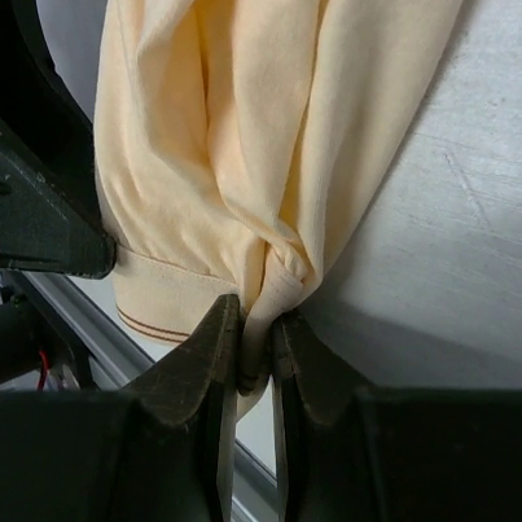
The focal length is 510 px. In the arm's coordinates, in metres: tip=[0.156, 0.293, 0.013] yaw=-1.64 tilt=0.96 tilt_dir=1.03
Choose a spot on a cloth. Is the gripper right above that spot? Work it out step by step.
Cloth: pixel (270, 52)
Where the gripper would land: (276, 287)
Offset right in the picture ≈ 0.016 m
Offset up in the picture ≈ 0.071 m
Picture right, in the arm's axes = (cos(yaw), sin(yaw)) = (cos(-1.64), sin(-1.64)) = (-0.069, -0.998)
Picture up, in the arm's axes = (-sin(yaw), cos(yaw)) = (0.998, -0.069)
Move = offset right · picture right + offset up · picture up = 0.016 · (-0.069, -0.998) + 0.071 · (0.998, -0.069) = (0.070, -0.021) m
Target = tip + move = (0.156, 0.293) + (0.070, -0.021) = (0.226, 0.272) m
Distance to move = √(0.070² + (-0.021)²) = 0.073 m
Lined up (within 0.02 m)? 0.073 ≥ 0.02, so no
